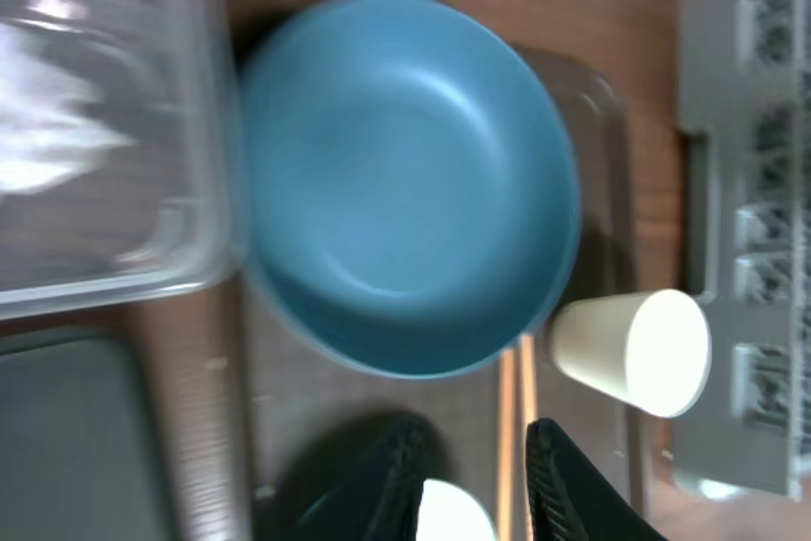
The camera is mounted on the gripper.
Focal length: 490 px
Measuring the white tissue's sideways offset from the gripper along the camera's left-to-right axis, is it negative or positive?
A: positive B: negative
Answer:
B: negative
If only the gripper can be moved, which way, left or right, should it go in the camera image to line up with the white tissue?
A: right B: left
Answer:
B: left
